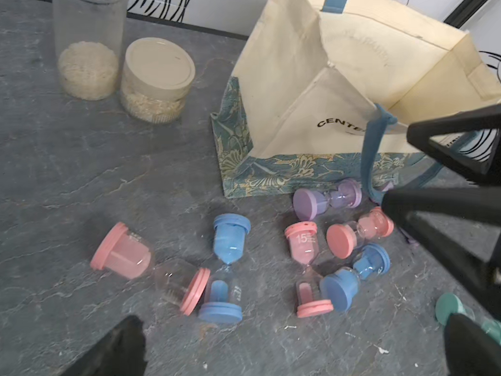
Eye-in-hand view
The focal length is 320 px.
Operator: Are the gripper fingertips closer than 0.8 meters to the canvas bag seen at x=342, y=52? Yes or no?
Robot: Yes.
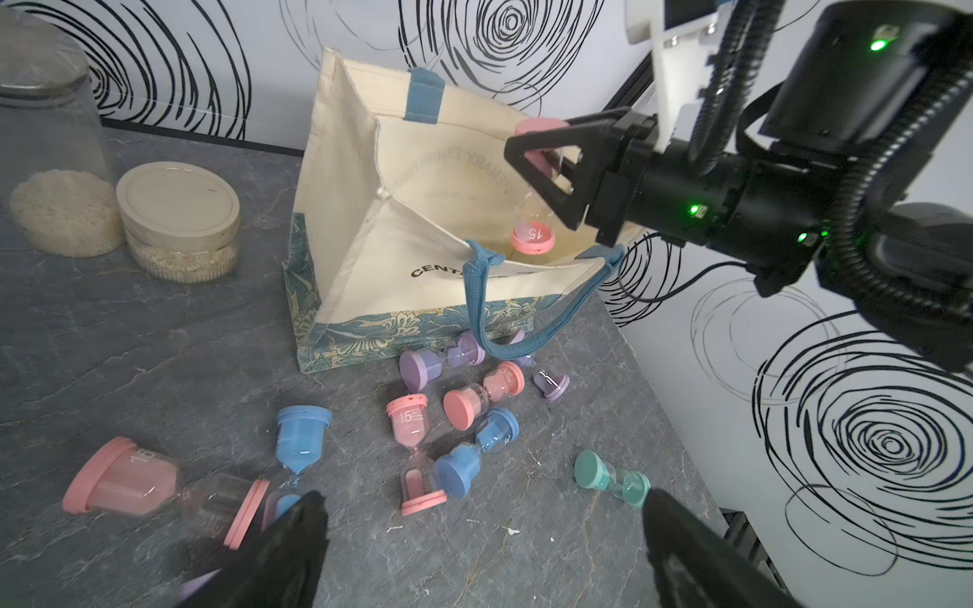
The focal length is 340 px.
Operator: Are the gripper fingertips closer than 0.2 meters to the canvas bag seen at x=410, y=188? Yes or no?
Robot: No.
